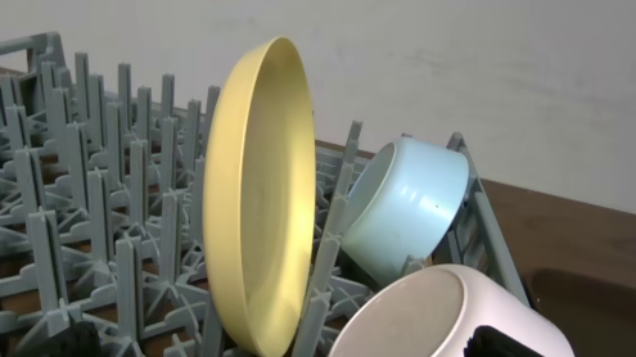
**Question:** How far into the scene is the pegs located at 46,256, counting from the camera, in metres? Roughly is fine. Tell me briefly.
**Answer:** The depth of the pegs located at 46,256 is 0.23 metres.

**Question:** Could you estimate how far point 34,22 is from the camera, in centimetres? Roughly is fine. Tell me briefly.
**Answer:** Measured from the camera, point 34,22 is 58 centimetres away.

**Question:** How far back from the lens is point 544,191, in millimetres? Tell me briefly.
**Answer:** Seen from the camera, point 544,191 lies at a depth of 631 millimetres.

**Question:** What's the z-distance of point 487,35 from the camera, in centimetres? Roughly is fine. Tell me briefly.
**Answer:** The camera sees point 487,35 at a depth of 55 centimetres.

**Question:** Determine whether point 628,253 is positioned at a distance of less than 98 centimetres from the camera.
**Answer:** Yes.

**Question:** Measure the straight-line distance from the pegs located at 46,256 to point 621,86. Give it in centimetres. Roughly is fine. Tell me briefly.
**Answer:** The 3D distance between the pegs located at 46,256 and point 621,86 comes to 65 centimetres.

